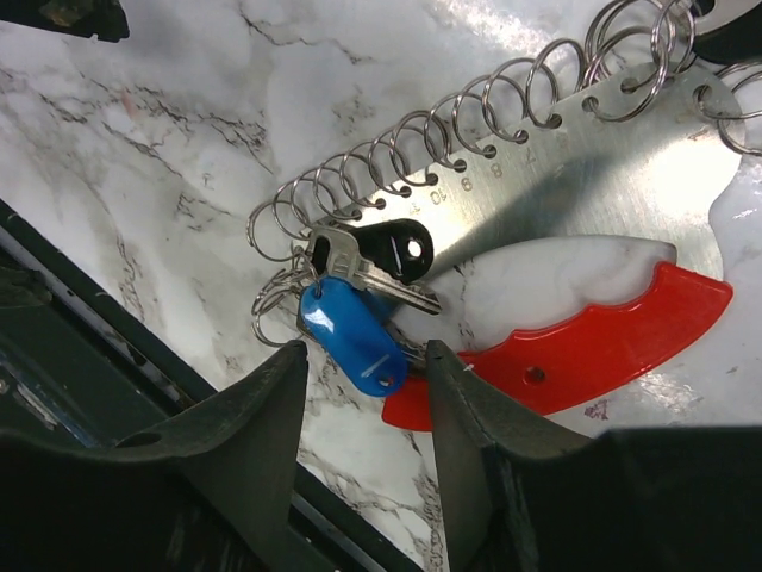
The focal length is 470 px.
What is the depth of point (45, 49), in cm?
20.7
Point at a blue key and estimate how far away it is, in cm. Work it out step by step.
Position in the image: (342, 324)
Edge pixels: (312, 285), (394, 391)
Apparent span = sqrt((394 - 312)**2 + (391 - 285)**2) = 134 px
Physical span ~ 4.8 cm
Distance from the camera = focal length * physical span / apparent span = 470 * 4.8 / 134 = 16.8 cm
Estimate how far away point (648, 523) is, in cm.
3.0
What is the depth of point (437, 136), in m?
0.151
